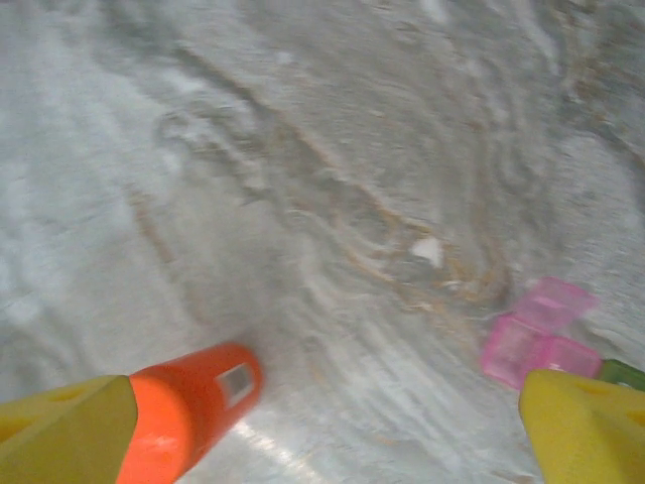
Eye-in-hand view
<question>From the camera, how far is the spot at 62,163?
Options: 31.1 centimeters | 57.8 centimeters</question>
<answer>31.1 centimeters</answer>
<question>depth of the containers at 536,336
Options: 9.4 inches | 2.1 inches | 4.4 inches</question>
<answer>9.4 inches</answer>
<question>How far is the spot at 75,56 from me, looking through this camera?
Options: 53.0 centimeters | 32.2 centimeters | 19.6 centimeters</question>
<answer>32.2 centimeters</answer>
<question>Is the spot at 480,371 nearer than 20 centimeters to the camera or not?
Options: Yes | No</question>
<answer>No</answer>
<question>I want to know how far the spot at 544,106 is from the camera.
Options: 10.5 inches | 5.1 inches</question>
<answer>10.5 inches</answer>
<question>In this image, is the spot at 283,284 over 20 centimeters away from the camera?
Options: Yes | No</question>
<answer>Yes</answer>
